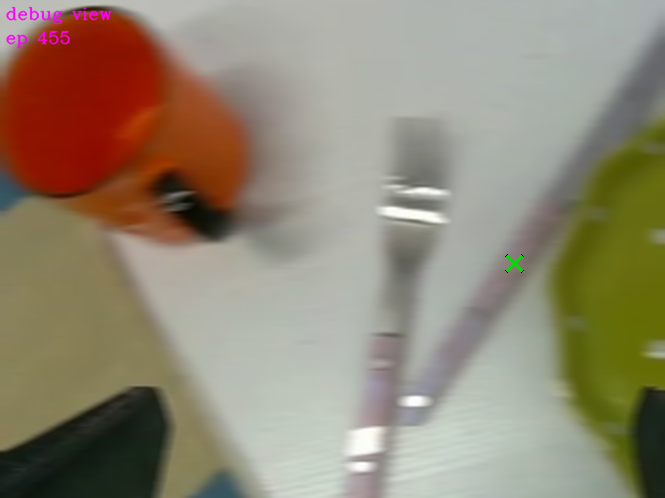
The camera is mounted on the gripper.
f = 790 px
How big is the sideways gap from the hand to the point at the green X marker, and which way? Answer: right: 0.052 m
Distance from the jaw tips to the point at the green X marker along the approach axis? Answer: 0.159 m
